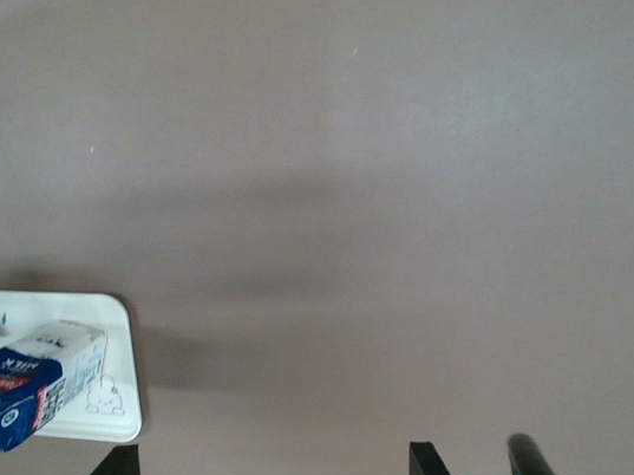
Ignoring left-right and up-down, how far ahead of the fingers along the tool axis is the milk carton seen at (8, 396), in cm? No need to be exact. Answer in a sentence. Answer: It's 27 centimeters.
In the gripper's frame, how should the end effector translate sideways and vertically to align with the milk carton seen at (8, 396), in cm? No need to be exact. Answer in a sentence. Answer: Move the gripper 27 centimeters left and 8 centimeters down.
